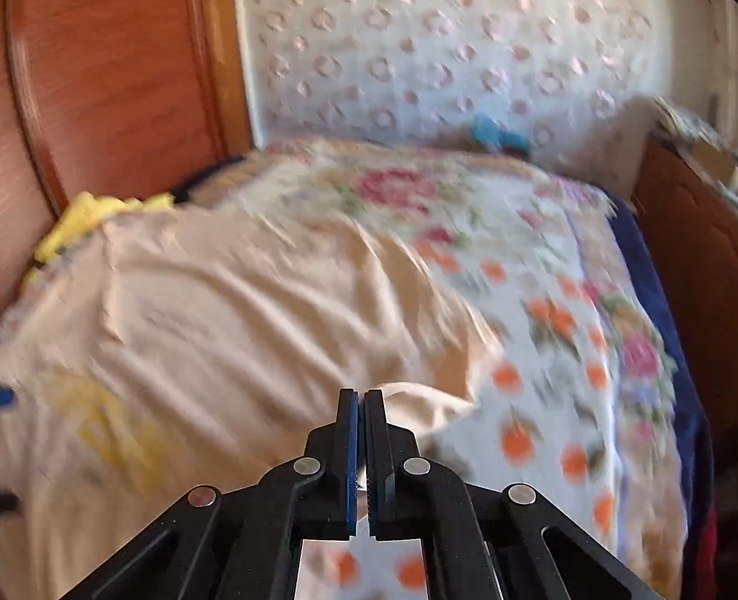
Which one is farther, camera-wise: the floral cover at pixel <400, 187> or the spot at <305, 68>?
spot at <305, 68>
Which one is farther, camera-wise: the spot at <261, 54> or the spot at <482, 206>?
spot at <261, 54>
Which one is farther, camera-wise: the spot at <282, 247> or the spot at <264, 132>?
spot at <264, 132>
